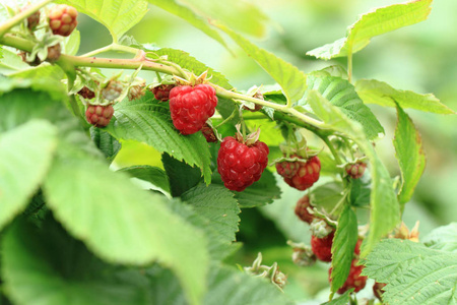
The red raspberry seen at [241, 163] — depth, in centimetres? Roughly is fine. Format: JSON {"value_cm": 32}
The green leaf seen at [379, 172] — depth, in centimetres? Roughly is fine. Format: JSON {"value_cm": 26}
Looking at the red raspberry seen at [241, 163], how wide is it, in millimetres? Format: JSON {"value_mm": 22}
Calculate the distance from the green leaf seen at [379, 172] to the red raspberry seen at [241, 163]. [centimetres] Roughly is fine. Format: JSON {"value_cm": 7}
